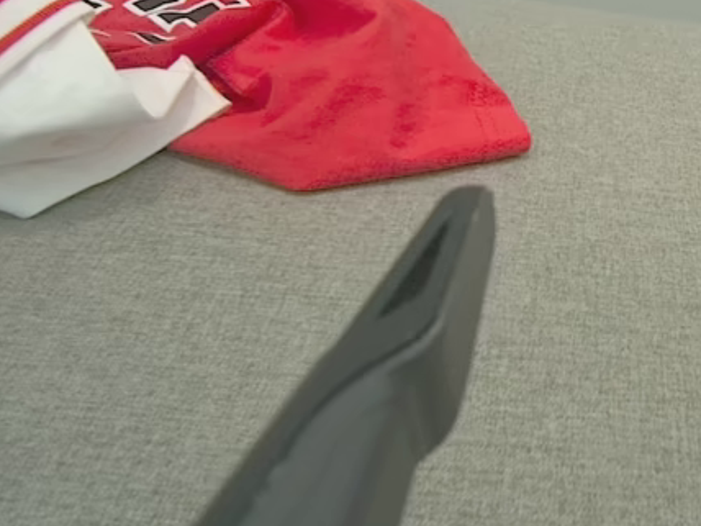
Tell me the distance from the camera to the spot at pixel (271, 326).
[a] 23.3 cm
[b] 13.1 cm
[a]
The spot at pixel (269, 130) or the spot at pixel (531, 58), which one's closer?
[a] the spot at pixel (531, 58)
[b] the spot at pixel (269, 130)
[b]
So which is further, the spot at pixel (266, 27) or the spot at pixel (92, 418)?
[a] the spot at pixel (266, 27)
[b] the spot at pixel (92, 418)
[a]
